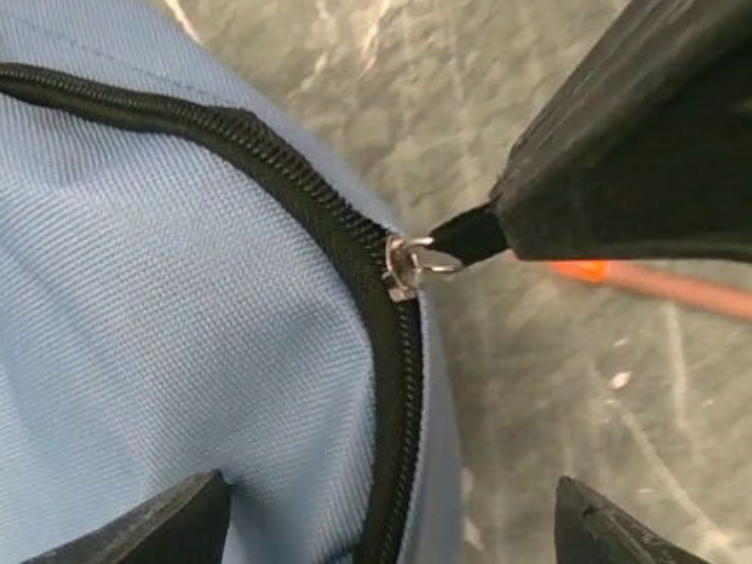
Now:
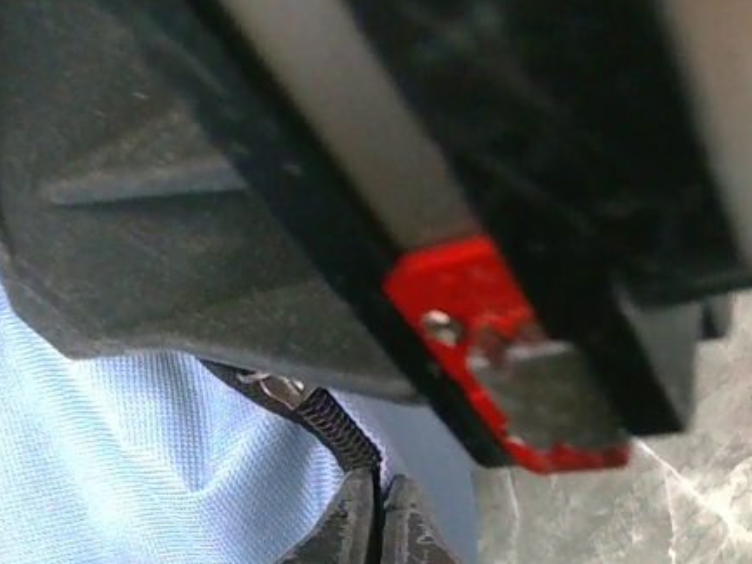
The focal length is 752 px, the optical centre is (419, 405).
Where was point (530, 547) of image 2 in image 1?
out of view
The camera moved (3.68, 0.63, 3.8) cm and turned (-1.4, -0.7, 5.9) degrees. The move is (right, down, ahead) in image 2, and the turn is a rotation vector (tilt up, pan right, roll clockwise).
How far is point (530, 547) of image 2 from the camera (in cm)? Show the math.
Match in image 1: out of view, so can't triangulate
Depth by eye ~ 26.5 cm
